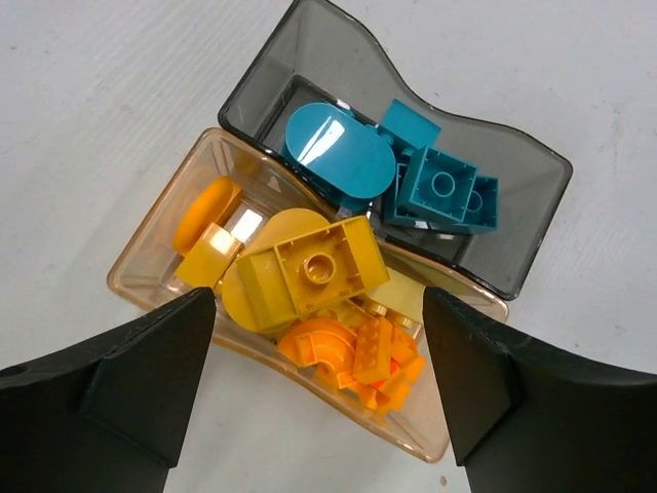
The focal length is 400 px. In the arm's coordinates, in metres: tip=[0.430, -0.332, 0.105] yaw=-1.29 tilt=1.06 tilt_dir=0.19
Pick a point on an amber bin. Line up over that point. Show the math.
Amber bin: at (145, 291)
Where the gripper would land: (308, 299)
Offset right in the image ≈ -0.069 m
Offset up in the image ≈ 0.002 m
Image right, in the arm's axes = (cos(yaw), sin(yaw)) = (cos(-1.29), sin(-1.29)) = (0.277, -0.961)
Image up, in the arm's axes = (-sin(yaw), cos(yaw)) = (0.961, 0.277)
Move = offset right × image right + offset up × image up = -0.069 × (0.277, -0.961) + 0.002 × (0.961, 0.277) = (-0.017, 0.067) m
Goal = tip + move = (0.430, -0.332) + (-0.017, 0.067) = (0.413, -0.265) m
Length of the move = √((-0.017)² + 0.067²) = 0.069 m
Lined up before the move (within 0.02 m)? 0.069 ≥ 0.02, so no
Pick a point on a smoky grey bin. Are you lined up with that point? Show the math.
Smoky grey bin: at (534, 220)
Where the gripper would land: (308, 299)
Offset right in the image ≈ 0.115 m
Offset up in the image ≈ 0.040 m
Image right, in the arm's axes = (cos(yaw), sin(yaw)) = (cos(-1.29), sin(-1.29)) = (0.277, -0.961)
Image up, in the arm's axes = (-sin(yaw), cos(yaw)) = (0.961, 0.277)
Move = offset right × image right + offset up × image up = 0.115 × (0.277, -0.961) + 0.040 × (0.961, 0.277) = (0.070, -0.099) m
Goal = tip + move = (0.430, -0.332) + (0.070, -0.099) = (0.500, -0.431) m
Length of the move = √(0.070² + (-0.099)²) = 0.121 m
Lined up (within 0.02 m)? 0.121 ≥ 0.02, so no
